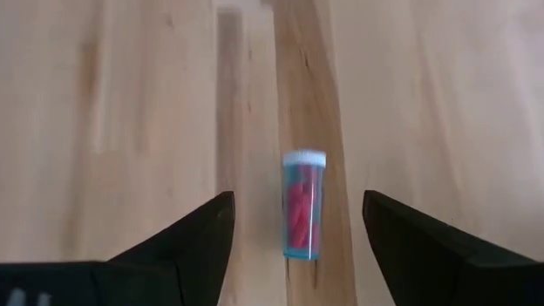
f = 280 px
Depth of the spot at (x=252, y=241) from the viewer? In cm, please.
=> 17.9 cm
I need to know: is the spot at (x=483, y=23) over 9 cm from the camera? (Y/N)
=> Y
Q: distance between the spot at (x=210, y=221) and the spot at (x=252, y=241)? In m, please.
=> 0.107 m
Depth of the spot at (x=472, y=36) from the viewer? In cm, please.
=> 20.9 cm
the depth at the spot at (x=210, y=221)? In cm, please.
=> 7.8 cm
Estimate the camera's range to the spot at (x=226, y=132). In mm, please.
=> 194 mm
